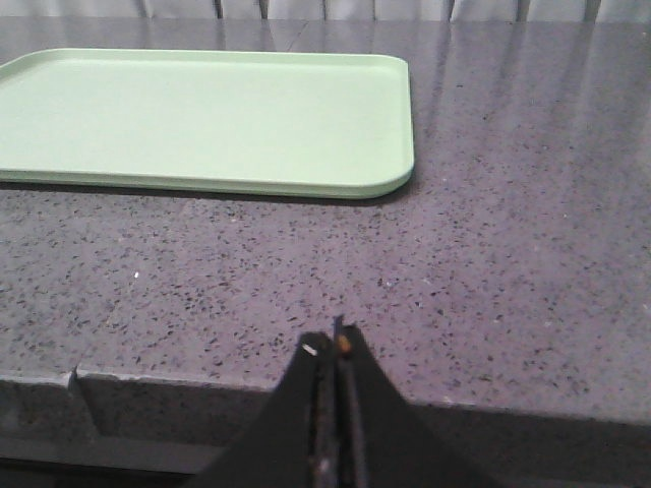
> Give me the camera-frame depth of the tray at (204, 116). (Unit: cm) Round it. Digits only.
39
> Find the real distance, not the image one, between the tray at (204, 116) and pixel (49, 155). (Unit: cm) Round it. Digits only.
11
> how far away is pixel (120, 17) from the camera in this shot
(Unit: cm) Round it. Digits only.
73
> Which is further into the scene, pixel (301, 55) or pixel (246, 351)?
pixel (301, 55)
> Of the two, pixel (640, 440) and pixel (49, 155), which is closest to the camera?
pixel (640, 440)
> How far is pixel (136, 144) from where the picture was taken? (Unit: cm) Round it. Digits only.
34
